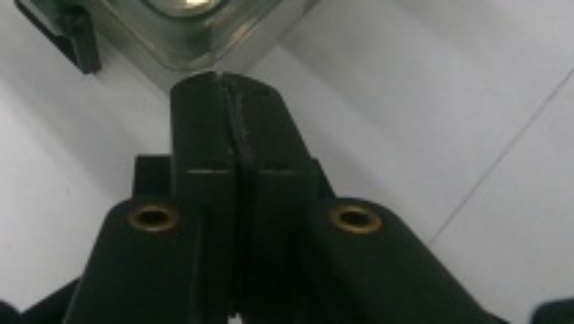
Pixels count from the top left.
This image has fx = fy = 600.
Input: I want to know how far the point at (355, 119) is from the camera. (Unit: cm) Format: JSON
Output: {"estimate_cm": 13.9}
Input: Is the point at (564, 229) less than 30 centimeters out from the lens? Format: JSON
Output: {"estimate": true}
Input: whats closer to the camera the point at (163, 212) or the point at (542, 94)
Format: JSON
Output: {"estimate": "point at (163, 212)"}
Input: Is it the point at (514, 319) or the point at (179, 15) that's closer to the camera? Format: JSON
Output: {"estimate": "point at (179, 15)"}
Input: In this picture, how far from the camera is the point at (70, 75)? (Unit: cm) Format: JSON
Output: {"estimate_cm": 13.5}
